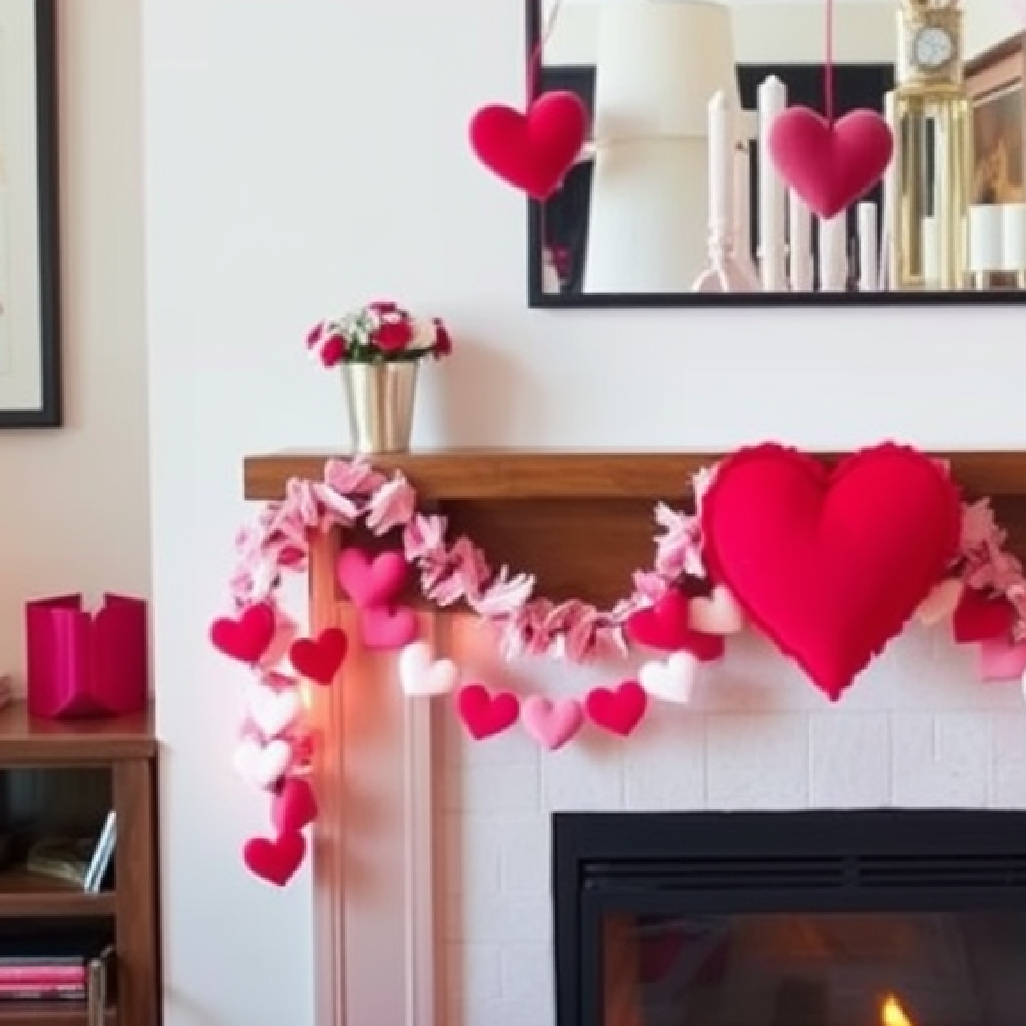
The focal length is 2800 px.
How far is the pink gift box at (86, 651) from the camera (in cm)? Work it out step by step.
Endpoints: (78, 593), (78, 721)
True span ≈ 18.5 cm
Apparent span = 721 − 593 = 128 px
Depth = focal length × true span / apparent span = 2800 × 18.5 / 128 = 404.7 cm
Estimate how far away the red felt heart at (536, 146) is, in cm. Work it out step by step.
Endpoints: (468, 142), (589, 142)
True span ≈ 16.0 cm
Apparent span = 589 − 468 = 121 px
Depth = focal length × true span / apparent span = 2800 × 16.0 / 121 = 370.2 cm
